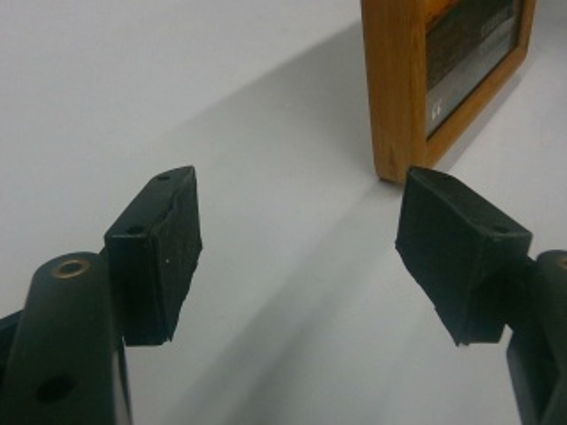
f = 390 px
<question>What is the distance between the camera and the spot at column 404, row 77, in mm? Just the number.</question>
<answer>149</answer>
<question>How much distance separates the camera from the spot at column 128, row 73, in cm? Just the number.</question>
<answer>21.3</answer>
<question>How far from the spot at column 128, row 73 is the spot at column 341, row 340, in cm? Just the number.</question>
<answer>18.1</answer>
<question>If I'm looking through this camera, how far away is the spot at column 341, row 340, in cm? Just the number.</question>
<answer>13.6</answer>
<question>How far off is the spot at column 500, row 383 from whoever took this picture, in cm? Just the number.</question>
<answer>13.5</answer>
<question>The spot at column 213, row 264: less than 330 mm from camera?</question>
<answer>Yes</answer>
